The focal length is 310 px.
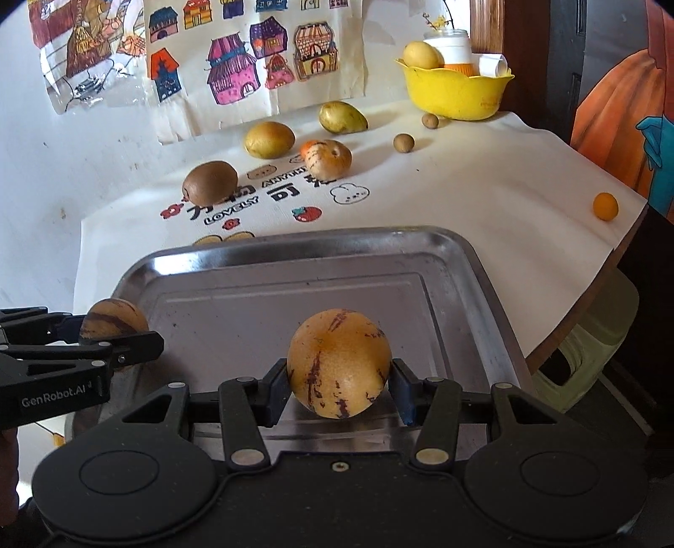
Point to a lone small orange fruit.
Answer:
(605, 205)

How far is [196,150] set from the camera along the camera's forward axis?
0.43 m

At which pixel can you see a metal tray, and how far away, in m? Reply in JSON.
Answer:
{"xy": [459, 270], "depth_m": 0.226}

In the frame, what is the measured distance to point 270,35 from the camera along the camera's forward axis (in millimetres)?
354

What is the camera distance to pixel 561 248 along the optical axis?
24.2cm

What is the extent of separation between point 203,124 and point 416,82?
347 mm

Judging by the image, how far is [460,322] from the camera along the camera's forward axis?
7.89 inches

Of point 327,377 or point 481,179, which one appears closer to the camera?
point 327,377

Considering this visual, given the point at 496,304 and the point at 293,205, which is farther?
the point at 293,205

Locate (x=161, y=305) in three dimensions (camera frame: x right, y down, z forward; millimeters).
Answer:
(-150, 12, 235)

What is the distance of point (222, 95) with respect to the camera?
15.30 inches

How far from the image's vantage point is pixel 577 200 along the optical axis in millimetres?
298

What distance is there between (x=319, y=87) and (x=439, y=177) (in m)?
0.29

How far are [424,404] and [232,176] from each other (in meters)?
0.32

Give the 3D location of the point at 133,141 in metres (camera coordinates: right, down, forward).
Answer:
(-0.313, -0.226, 0.360)

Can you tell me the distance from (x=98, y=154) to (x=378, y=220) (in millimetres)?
427

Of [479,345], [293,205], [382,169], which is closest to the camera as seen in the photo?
[479,345]

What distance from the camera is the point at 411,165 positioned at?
0.36 meters

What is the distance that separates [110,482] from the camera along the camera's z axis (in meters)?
0.04
